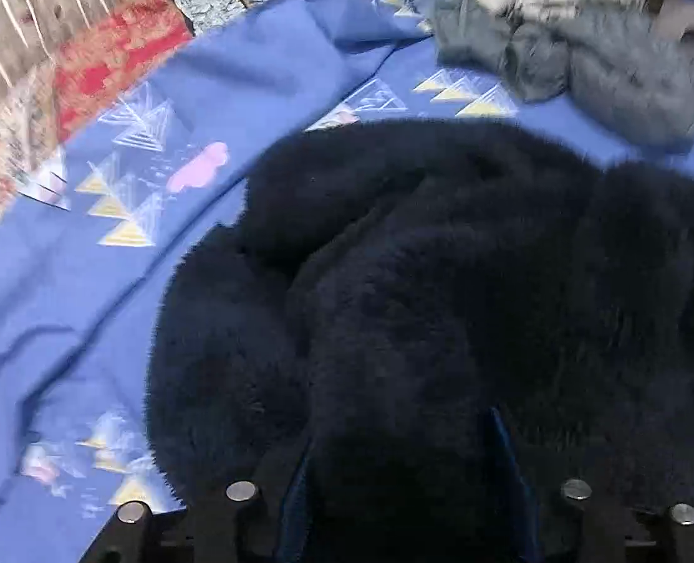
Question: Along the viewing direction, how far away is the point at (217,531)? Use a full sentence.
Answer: The distance between the camera and the point at (217,531) comes out to 61 millimeters.

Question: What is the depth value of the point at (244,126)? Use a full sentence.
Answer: Measured from the camera, the point at (244,126) is 451 millimeters away.

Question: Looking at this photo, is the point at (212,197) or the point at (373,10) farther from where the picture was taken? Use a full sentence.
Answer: Of the point at (212,197) and the point at (373,10), the one sitting further away is the point at (373,10).

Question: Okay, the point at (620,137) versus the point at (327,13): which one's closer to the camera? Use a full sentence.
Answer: Between the point at (620,137) and the point at (327,13), the one that comes first in depth is the point at (620,137).

